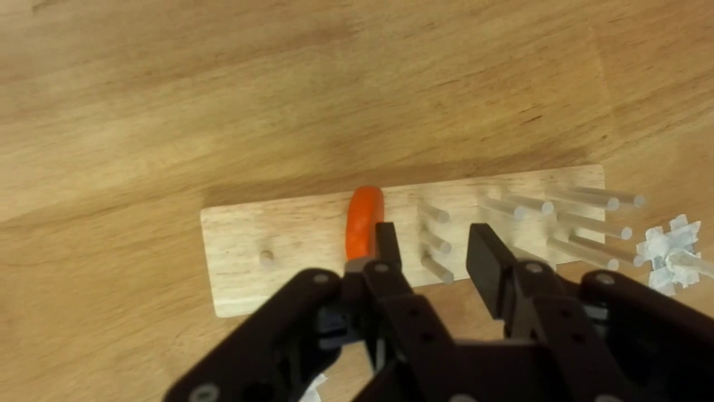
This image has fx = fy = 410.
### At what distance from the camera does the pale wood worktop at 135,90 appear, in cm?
Estimated at 18.6 cm.

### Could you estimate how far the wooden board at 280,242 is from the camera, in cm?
Somewhere near 19.6 cm.

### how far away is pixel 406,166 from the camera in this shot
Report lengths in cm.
Approximately 21.7 cm.

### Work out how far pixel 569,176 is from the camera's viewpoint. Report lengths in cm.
22.3 cm, roughly.

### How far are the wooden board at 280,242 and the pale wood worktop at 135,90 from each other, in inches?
roughly 3.8 in

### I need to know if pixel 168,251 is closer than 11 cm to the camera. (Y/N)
N

